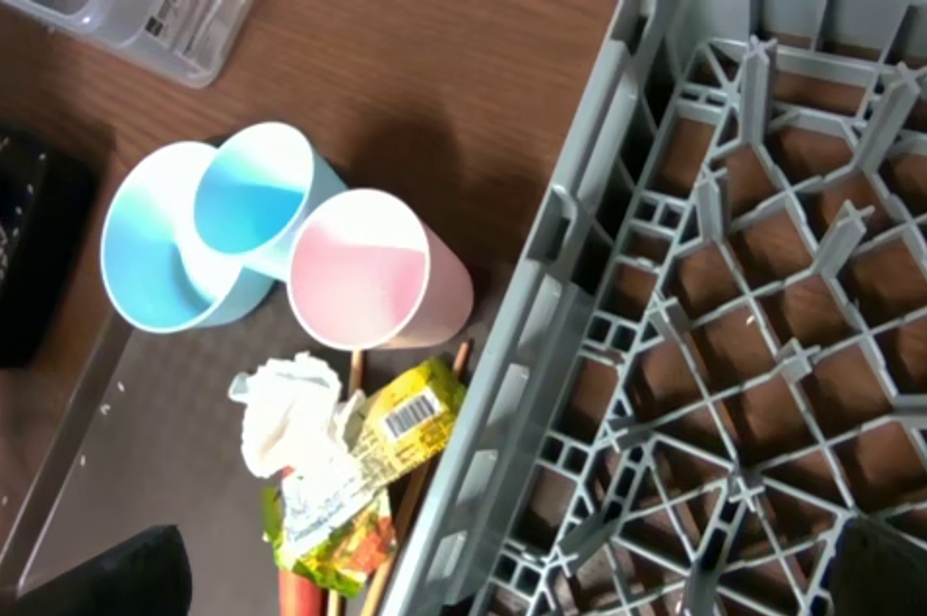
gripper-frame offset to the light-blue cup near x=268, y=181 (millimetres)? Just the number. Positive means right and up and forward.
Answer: -139, 9, 285
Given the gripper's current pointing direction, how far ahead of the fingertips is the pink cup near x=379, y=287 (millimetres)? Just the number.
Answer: 249
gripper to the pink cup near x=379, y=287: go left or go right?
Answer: left
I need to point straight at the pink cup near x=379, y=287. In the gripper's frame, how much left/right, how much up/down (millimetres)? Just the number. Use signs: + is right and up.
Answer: -74, -41
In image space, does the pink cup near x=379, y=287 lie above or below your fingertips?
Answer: above
